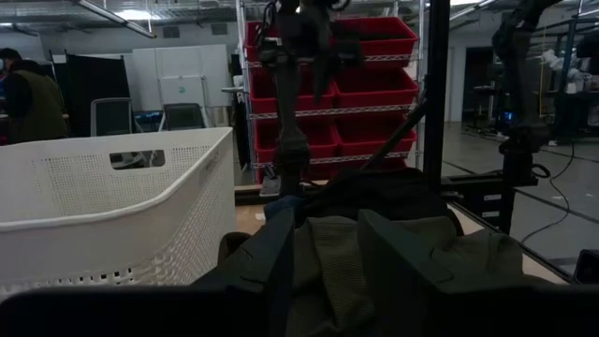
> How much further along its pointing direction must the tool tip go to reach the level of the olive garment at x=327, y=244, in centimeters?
About 13.7 cm, forward only.
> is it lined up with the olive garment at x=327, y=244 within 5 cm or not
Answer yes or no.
no
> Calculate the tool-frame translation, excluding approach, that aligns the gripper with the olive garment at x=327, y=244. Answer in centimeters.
Move 1.2 cm right and 9.9 cm down.
